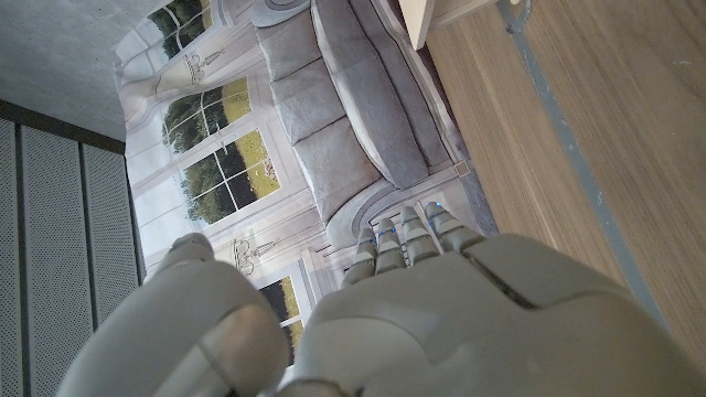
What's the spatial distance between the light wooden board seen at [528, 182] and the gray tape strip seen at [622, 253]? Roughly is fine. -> 0.13 m
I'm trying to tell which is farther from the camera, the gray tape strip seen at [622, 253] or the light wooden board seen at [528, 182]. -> the light wooden board
